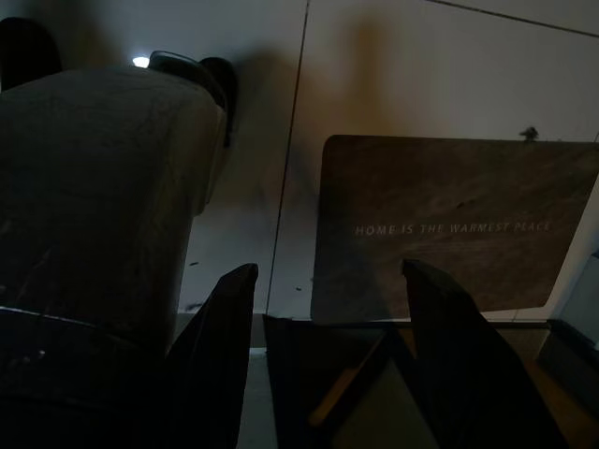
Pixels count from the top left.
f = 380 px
The z-distance from the camera to the brown doormat at <448, 220> is 689 mm.
The z-distance from the camera to the surface at <516, 223> is 712 mm.
The z-distance from the camera to the surface at <538, 206> is 705 mm.
The z-distance from the camera to the surface at <376, 182> is 642 mm.
The z-distance from the camera to the surface at <118, 52> is 511 mm.
The z-distance from the camera to the surface at <326, 138> is 602 mm.
The surface at <401, 164> is at a depth of 637 mm.
